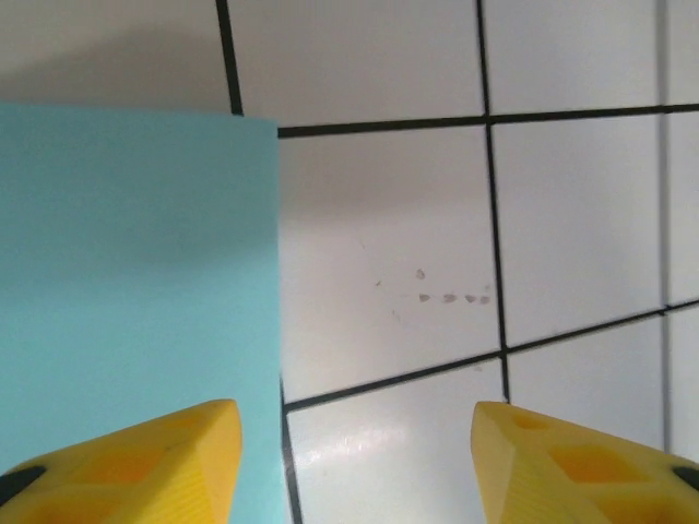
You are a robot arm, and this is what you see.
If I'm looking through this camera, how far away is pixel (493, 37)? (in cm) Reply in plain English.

It's roughly 17.3 centimeters from the lens.

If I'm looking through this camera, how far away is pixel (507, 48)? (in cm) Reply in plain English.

It's roughly 17.6 centimeters from the lens.

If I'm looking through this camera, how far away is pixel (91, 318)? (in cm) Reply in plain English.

It's roughly 13.8 centimeters from the lens.

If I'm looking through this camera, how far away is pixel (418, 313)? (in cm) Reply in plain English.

It's roughly 17.6 centimeters from the lens.

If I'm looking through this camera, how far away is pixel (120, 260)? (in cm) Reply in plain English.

It's roughly 13.9 centimeters from the lens.

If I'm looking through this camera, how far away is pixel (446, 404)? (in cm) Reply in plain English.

It's roughly 18.4 centimeters from the lens.

